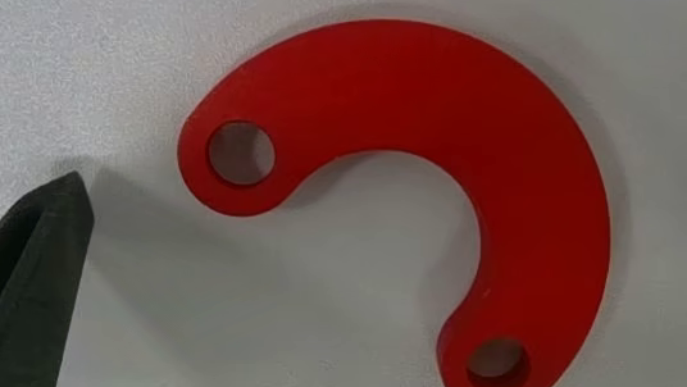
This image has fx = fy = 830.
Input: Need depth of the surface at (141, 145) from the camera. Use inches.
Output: about 4.9 inches
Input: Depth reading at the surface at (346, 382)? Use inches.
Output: about 5.3 inches
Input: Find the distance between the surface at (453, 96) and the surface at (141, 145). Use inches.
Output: about 1.9 inches
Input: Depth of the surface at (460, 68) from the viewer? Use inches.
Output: about 4.6 inches
